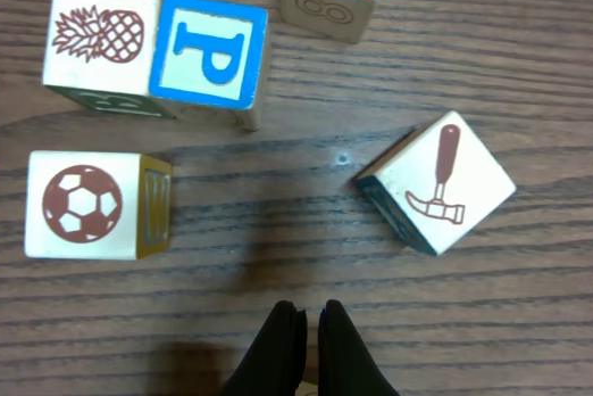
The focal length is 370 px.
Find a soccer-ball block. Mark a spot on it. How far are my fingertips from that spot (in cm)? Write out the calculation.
Where the fingertips would meet: pixel (295, 323), depth ≈ 9.5 cm
Soccer-ball block: pixel (84, 203), depth ≈ 10.0 cm
Forward = object depth - fingertip depth = 10.0 - 9.5 = 0.5 cm
Right of the fingertips ≈ -5.8 cm
Down from the fingertips ≈ -3.1 cm
Straight-line distance = √(forward² + right² + down²) = √(0.5² + (-5.8)² + (-3.1)²) = 6.6 cm
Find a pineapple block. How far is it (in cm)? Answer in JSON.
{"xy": [100, 38], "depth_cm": 10.2}
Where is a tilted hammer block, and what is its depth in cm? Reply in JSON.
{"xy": [442, 181], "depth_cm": 10.4}
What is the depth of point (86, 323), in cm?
12.8
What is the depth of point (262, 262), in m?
0.131
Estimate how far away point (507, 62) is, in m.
0.136
